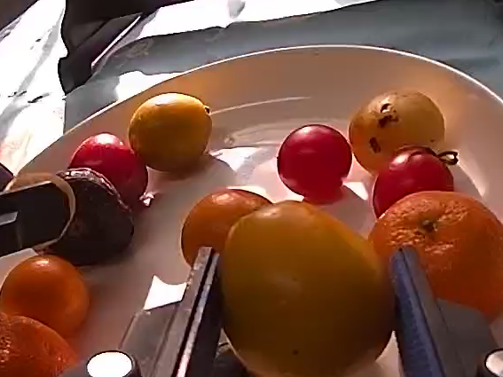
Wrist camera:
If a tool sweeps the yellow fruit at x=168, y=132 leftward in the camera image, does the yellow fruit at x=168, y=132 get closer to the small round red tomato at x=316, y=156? no
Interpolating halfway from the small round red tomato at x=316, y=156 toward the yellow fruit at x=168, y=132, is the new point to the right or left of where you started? left
